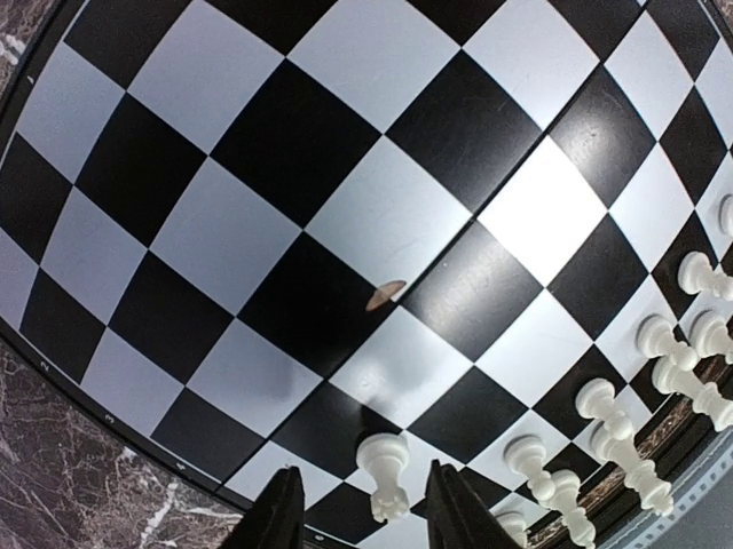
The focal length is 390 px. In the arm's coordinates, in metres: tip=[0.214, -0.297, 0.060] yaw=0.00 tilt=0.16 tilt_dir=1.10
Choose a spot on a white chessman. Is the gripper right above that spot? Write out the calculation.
White chessman: pixel (699, 277)
Spot straight below the gripper: (359, 422)
Gap right in the image ~ 0.120 m
Gap up in the image ~ 0.046 m
Image right, in the arm's axes = (cos(yaw), sin(yaw)) = (cos(0.00), sin(0.00)) = (1.000, 0.000)
Image up, in the arm's axes = (-sin(yaw), cos(yaw)) = (0.000, 1.000)
Move = gap right * image right + gap up * image up = 0.120 * (1.000, 0.000) + 0.046 * (0.000, 1.000) = (0.120, 0.046) m
New position = tip + move = (0.214, -0.297) + (0.120, 0.046) = (0.334, -0.251) m
Distance to move = sqrt(0.120**2 + 0.046**2) = 0.129 m
Lined up (within 0.02 m)? 0.129 >= 0.02, so no
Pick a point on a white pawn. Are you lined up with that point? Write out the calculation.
White pawn: pixel (383, 454)
Spot straight below the gripper: (359, 422)
Gap right in the image ~ 0.007 m
Gap up in the image ~ -0.010 m
Image right, in the arm's axes = (cos(yaw), sin(yaw)) = (cos(0.00), sin(0.00)) = (1.000, 0.000)
Image up, in the arm's axes = (-sin(yaw), cos(yaw)) = (0.000, 1.000)
Move = gap right * image right + gap up * image up = 0.007 * (1.000, 0.000) + (-0.010) * (0.000, 1.000) = (0.007, -0.010) m
New position = tip + move = (0.214, -0.297) + (0.007, -0.010) = (0.221, -0.307) m
Distance to move = sqrt(0.007**2 + (-0.010)**2) = 0.012 m
Lined up (within 0.02 m)? 0.012 < 0.02, so yes
